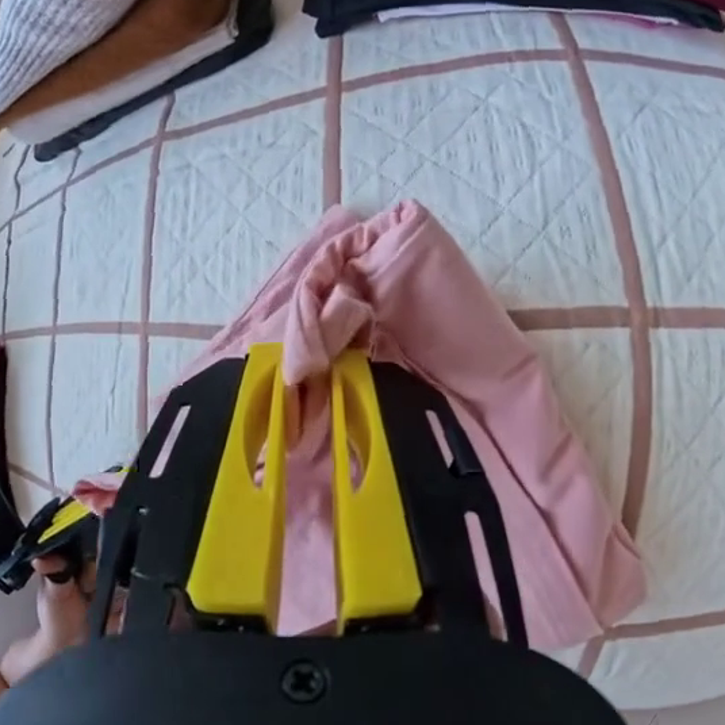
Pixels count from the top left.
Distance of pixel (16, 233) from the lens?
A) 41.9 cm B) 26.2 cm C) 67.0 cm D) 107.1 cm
A) 41.9 cm

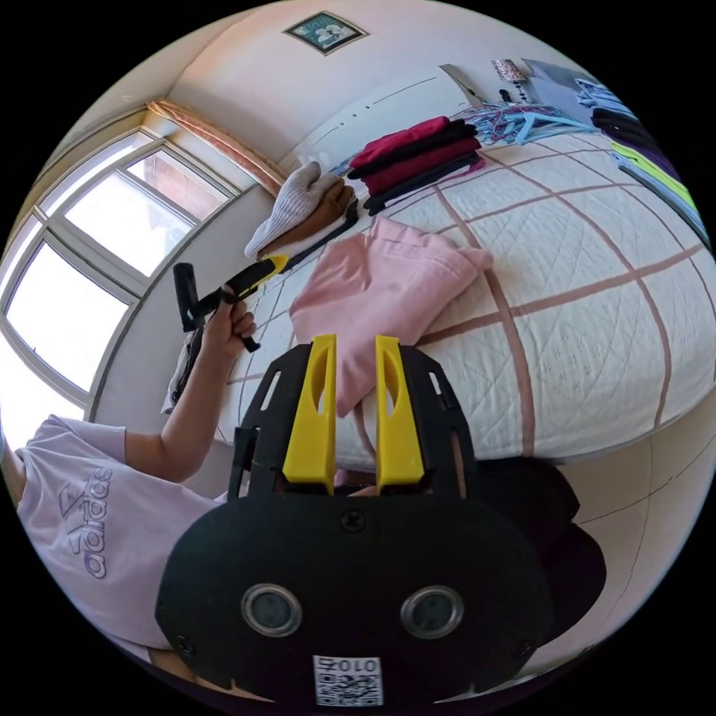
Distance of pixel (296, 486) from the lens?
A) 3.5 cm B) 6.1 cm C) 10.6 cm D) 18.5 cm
B) 6.1 cm

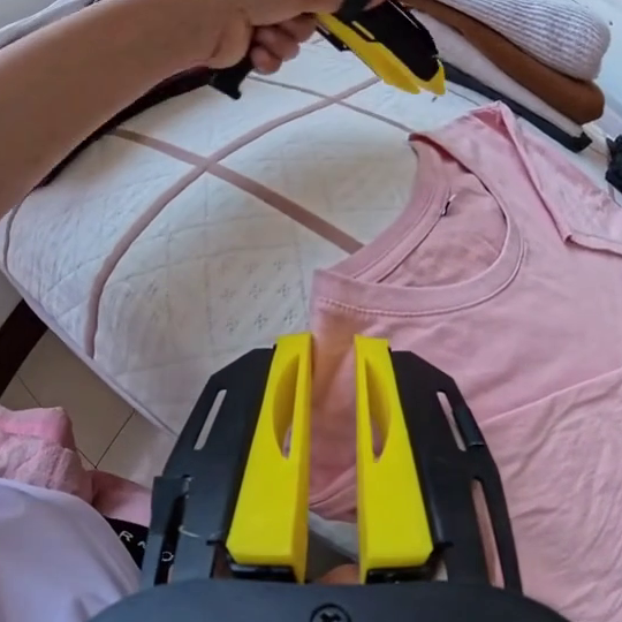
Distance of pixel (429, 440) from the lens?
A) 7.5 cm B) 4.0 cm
A) 7.5 cm

